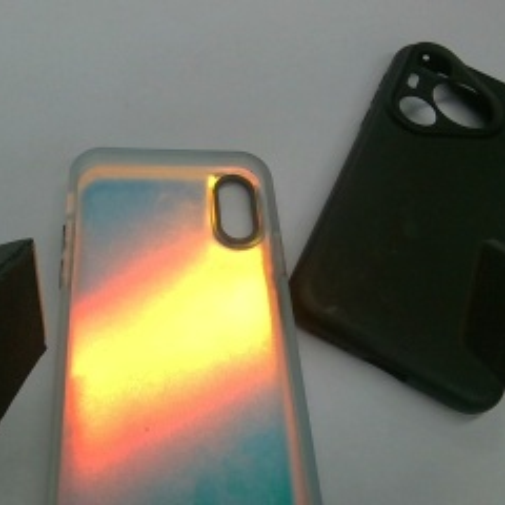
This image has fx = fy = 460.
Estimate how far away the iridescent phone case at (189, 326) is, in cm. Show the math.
Actual size ~ 7.5 cm
Edge pixels: (62, 326), (291, 326)
Size in the image = 291 - 62 = 229 px
Distance = focal length * actual size / size in the image = 460 * 7.5 / 229 = 15.1 cm
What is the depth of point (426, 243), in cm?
16.9
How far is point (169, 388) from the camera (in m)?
0.141
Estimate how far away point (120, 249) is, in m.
0.160
